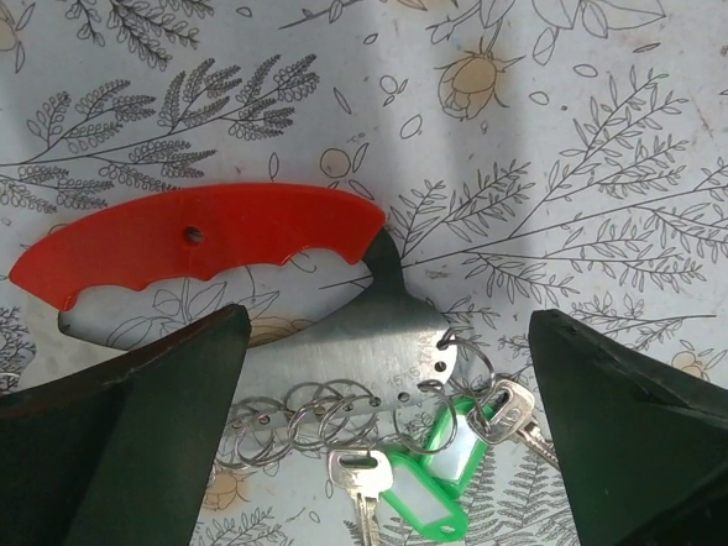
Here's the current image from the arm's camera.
Which lateral direction should the red curved clip be displaced in so that it is horizontally centred in the frame, the camera remaining stationary?

right

What camera-frame translation would place the red curved clip @ <210, 230> exactly where the bare silver key @ <361, 472> is (left/right, up/down, forward/back)?

right by 1.7in, down by 3.5in and forward by 1.3in

Can you tell me if the green tag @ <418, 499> is right or left of the red curved clip in this shot?

right

Answer down or up: on screen, which way is the green tag from the red curved clip?

down

